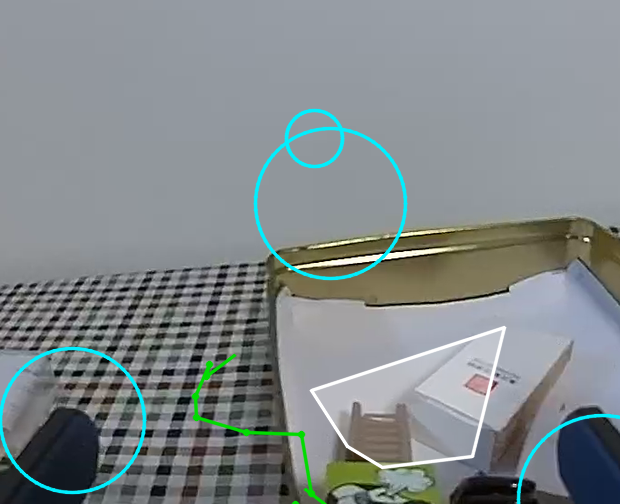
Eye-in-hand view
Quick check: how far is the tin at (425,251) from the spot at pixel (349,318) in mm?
59mm.
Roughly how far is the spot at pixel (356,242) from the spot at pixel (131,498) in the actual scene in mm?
177mm.
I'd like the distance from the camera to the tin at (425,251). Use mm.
316mm.
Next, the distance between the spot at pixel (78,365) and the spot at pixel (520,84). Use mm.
347mm.
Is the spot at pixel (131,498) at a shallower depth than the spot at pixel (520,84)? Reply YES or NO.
YES.
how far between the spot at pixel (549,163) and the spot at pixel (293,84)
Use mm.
203mm.
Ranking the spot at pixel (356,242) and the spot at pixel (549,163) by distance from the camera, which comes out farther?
The spot at pixel (549,163).
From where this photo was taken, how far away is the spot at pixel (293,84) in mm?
361mm.
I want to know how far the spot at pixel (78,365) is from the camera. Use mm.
301mm.
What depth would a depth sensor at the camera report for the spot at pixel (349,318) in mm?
306mm.
